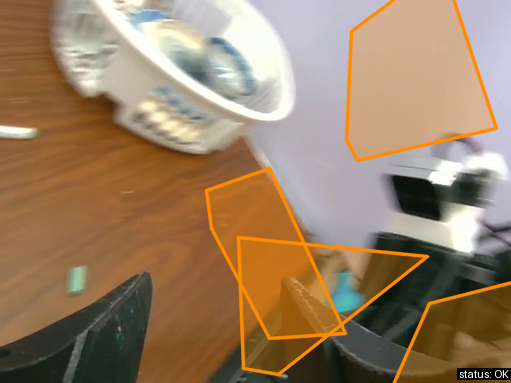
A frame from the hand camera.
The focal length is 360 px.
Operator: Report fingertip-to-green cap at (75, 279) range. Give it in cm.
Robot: It measures 33.0 cm.
